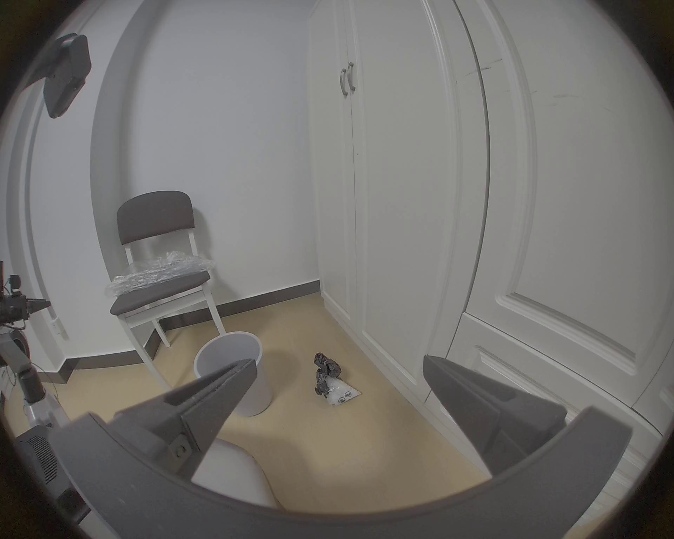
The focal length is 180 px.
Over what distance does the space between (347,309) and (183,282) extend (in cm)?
65.9

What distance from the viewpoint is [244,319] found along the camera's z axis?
3.395 ft

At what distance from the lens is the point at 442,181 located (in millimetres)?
293

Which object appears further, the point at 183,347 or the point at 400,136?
the point at 183,347

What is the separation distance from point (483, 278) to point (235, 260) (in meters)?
1.133

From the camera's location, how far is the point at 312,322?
1.015m

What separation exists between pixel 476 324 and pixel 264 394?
63.8 cm

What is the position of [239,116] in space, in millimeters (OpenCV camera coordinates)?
(-528, -842, 724)

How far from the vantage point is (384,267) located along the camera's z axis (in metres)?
0.513

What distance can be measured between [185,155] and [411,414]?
152.8cm

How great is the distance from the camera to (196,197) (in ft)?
2.551

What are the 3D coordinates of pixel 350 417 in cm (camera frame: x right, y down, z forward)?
(4.8, 49.2, 50.6)

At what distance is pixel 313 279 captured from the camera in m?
1.290

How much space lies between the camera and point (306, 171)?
3.329 feet

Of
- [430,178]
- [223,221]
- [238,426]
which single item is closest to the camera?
[430,178]

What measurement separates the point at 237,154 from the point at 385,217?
896 millimetres

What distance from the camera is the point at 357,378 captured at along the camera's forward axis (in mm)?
660

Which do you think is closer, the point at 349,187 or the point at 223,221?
the point at 349,187

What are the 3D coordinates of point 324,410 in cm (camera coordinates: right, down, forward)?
(-4.1, 48.3, 53.7)

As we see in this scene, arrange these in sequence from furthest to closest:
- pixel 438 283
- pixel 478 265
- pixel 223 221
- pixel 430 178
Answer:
pixel 223 221, pixel 438 283, pixel 430 178, pixel 478 265

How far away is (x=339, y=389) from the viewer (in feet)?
1.825

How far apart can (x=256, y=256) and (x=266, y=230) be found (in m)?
0.167
